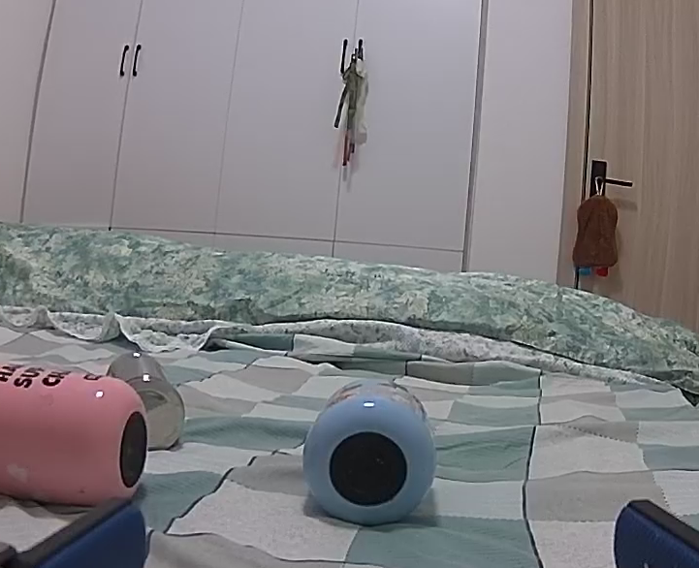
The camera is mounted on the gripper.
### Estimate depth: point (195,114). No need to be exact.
252 centimetres

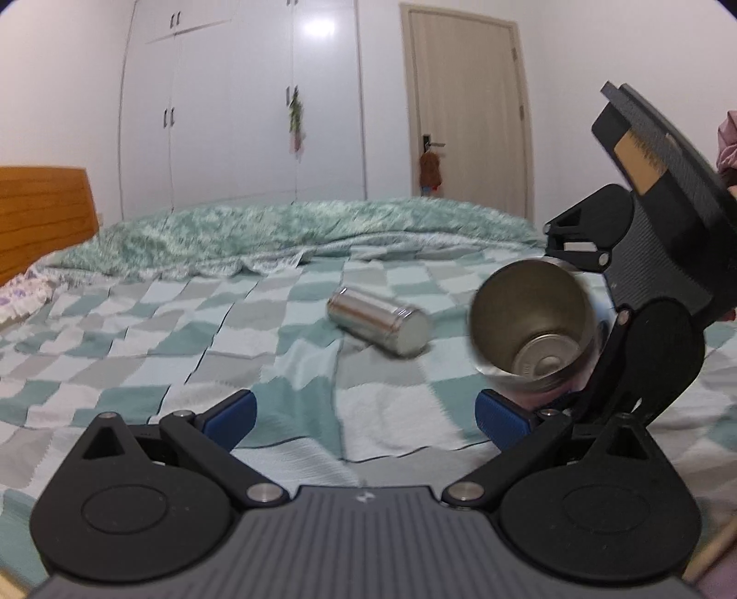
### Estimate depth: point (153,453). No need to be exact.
8 centimetres

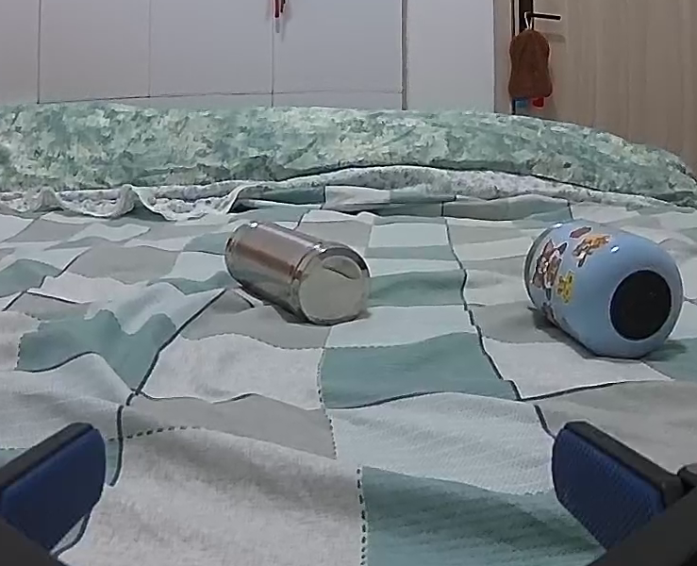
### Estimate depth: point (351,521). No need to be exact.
24 centimetres

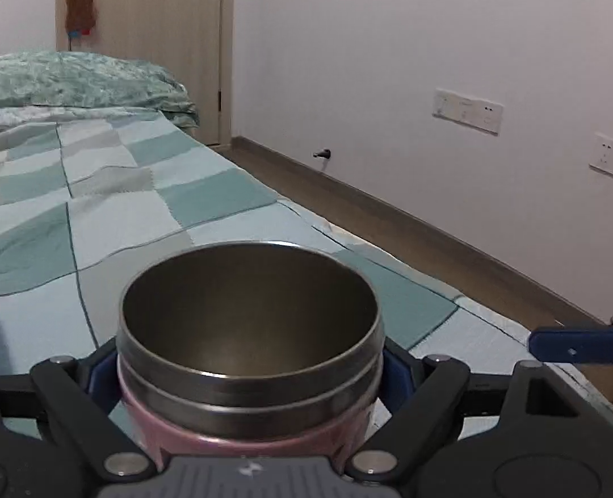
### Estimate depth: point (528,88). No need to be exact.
103 centimetres

